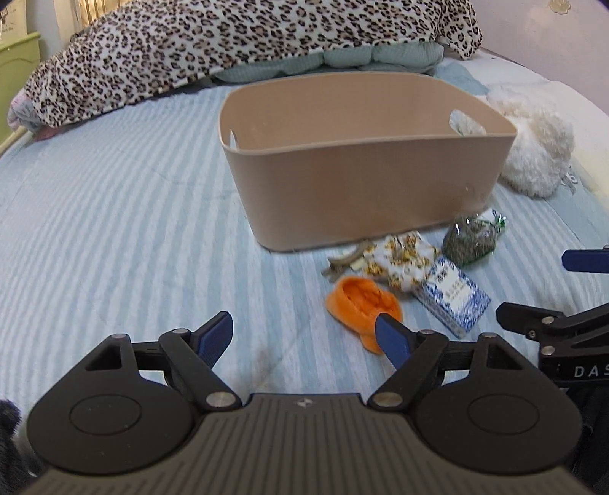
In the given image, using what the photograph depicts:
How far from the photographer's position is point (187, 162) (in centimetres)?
38.2

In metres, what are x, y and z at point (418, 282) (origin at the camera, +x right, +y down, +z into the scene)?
(0.085, 0.026, 0.203)

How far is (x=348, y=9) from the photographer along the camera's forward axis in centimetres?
51.8

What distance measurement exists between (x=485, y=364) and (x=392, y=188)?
0.175 m

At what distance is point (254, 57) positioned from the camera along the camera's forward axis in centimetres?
58.5

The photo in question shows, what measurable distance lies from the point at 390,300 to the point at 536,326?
10.9 cm

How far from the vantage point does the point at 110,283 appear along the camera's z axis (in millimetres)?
242

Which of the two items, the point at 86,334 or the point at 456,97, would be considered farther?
the point at 456,97

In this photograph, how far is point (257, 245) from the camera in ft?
0.896

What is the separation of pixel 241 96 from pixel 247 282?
218 millimetres

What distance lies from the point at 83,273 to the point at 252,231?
20.8cm

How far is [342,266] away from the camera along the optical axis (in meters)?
0.248

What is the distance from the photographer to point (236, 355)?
0.202m

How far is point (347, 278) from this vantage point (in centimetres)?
21.1

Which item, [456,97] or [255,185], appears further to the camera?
[456,97]

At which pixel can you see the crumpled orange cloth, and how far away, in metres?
(362,301), 0.206 metres

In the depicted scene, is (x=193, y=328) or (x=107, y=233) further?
(x=107, y=233)

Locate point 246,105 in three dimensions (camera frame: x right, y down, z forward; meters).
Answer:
(-0.072, -0.172, 0.310)

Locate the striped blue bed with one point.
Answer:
(114, 213)
